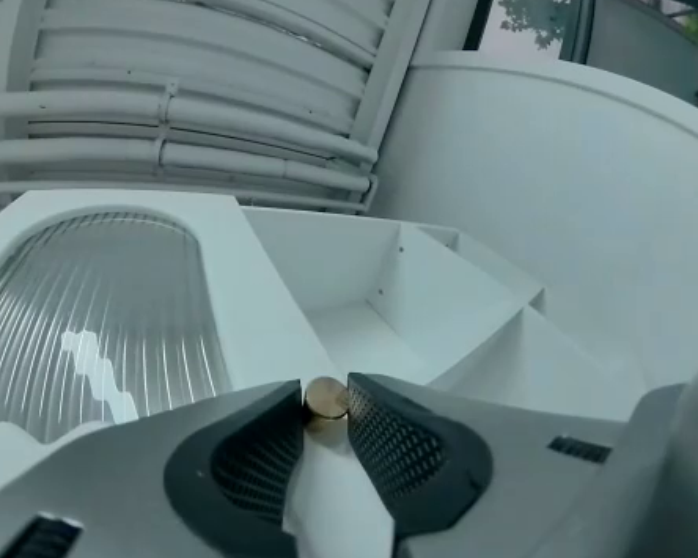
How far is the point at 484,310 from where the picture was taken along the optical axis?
435mm

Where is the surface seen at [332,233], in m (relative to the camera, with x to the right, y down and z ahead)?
(-0.032, -0.090, 0.460)

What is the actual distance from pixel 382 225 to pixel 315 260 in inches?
7.01

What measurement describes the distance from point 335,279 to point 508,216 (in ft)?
2.657

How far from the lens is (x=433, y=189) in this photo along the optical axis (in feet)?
3.695

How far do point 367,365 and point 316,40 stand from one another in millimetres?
1557

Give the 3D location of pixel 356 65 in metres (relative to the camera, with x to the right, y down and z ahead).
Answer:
(0.069, -1.303, 1.127)

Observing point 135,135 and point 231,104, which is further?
point 231,104

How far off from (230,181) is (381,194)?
88.1 centimetres

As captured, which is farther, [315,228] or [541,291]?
[541,291]

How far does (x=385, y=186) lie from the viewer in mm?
1354

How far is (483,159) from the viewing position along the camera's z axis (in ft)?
2.998

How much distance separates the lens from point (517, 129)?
773 mm

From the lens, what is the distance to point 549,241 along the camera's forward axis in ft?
2.507

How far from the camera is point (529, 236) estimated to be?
821 mm

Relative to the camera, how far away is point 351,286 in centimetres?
59.0

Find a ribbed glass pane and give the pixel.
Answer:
(77, 329)

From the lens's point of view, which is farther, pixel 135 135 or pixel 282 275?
pixel 135 135
